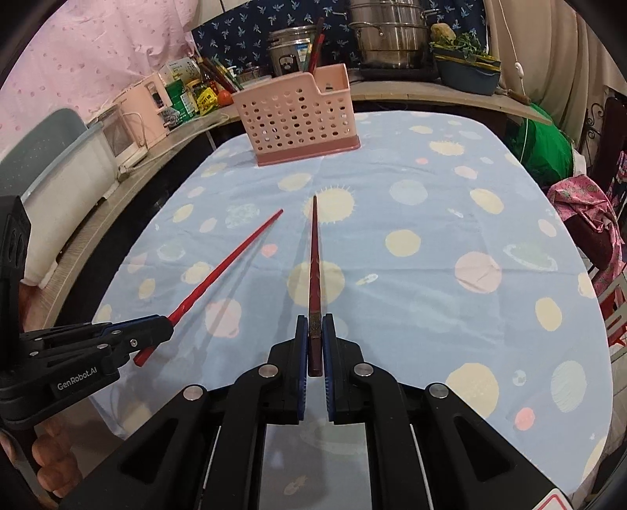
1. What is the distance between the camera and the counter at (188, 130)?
About 22.0 in.
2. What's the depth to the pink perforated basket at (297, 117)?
About 12.7 in.
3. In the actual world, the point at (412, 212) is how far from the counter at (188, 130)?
About 26.0 in.
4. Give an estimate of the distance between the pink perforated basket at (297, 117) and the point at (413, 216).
About 9.2 in.
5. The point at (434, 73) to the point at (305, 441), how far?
About 36.7 in.
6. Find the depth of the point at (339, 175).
About 12.4 in.
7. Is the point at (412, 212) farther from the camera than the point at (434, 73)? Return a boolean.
False
